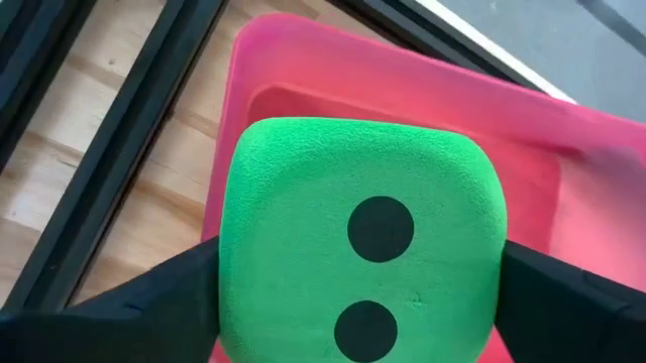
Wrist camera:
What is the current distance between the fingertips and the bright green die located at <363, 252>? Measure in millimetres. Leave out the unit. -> 27
